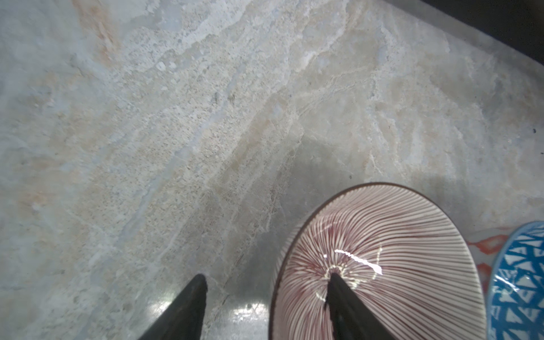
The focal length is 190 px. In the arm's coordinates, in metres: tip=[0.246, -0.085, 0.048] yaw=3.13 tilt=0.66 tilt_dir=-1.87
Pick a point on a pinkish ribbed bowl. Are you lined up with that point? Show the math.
Pinkish ribbed bowl: pixel (397, 250)
Spot straight below the gripper: (266, 284)
Error right in the picture: about 0.087 m
Error up in the picture: about 0.009 m
Picture right, in the arm's axes = (cos(yaw), sin(yaw)) = (cos(3.13), sin(3.13)) = (-1.000, 0.012)
Picture up, in the arm's axes = (-sin(yaw), cos(yaw)) = (-0.012, -1.000)
Move = error right * picture right + error up * picture up = 0.087 * (-1.000, 0.012) + 0.009 * (-0.012, -1.000) = (-0.087, -0.008) m
Target = tip + move = (0.246, -0.085) + (-0.087, -0.008) = (0.159, -0.093) m
Length of the move = sqrt((-0.087)^2 + (-0.008)^2) = 0.087 m
Lined up (within 0.02 m)? 0.087 >= 0.02, so no
